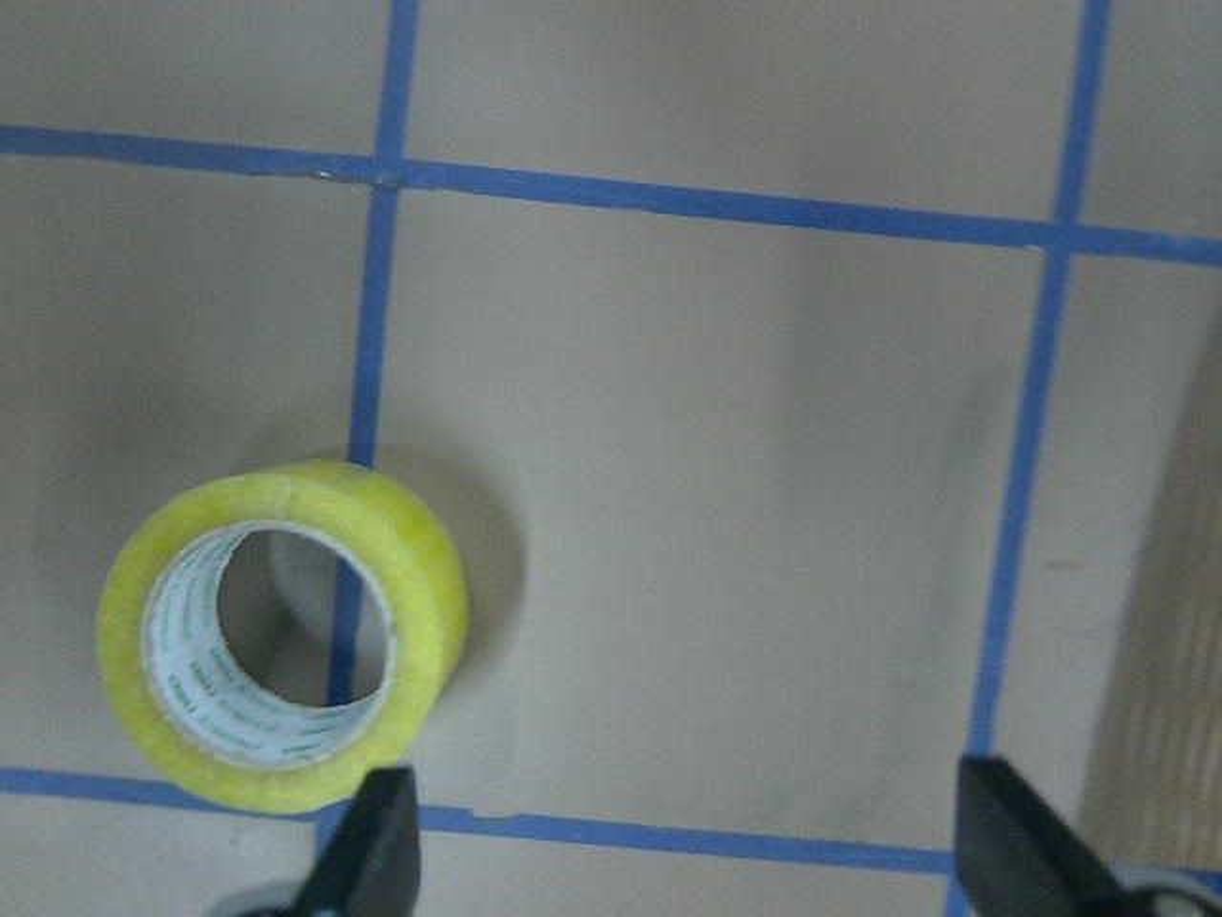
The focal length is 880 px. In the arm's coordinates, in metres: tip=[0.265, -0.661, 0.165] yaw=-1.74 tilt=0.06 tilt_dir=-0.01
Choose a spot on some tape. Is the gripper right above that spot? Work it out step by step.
Tape: at (239, 746)
Where the gripper would land: (653, 598)
Offset right in the image ≈ -0.141 m
Offset up in the image ≈ -0.041 m
Image right, in the arm's axes = (cos(yaw), sin(yaw)) = (cos(-1.74), sin(-1.74)) = (-0.168, -0.986)
Image up, in the arm's axes = (-sin(yaw), cos(yaw)) = (0.986, -0.168)
Move = offset right * image right + offset up * image up = -0.141 * (-0.168, -0.986) + (-0.041) * (0.986, -0.168) = (-0.017, 0.146) m
Goal = tip + move = (0.265, -0.661) + (-0.017, 0.146) = (0.248, -0.515) m
Distance to move = sqrt((-0.017)^2 + 0.146^2) = 0.147 m
Lined up (within 0.02 m)? 0.147 >= 0.02, so no
